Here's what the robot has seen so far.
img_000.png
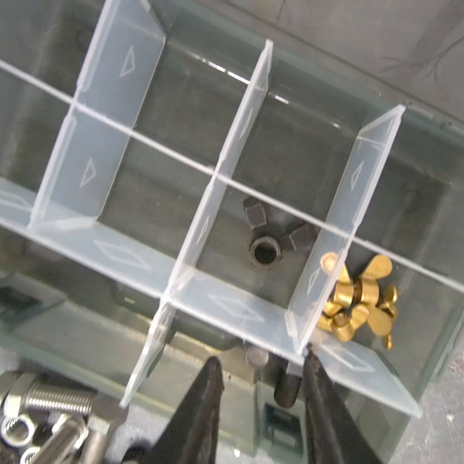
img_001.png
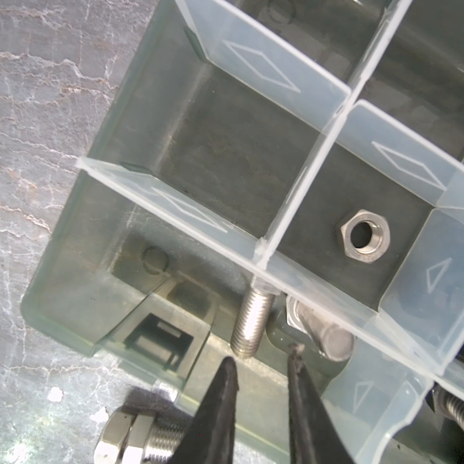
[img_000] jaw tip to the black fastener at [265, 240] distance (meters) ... 0.088
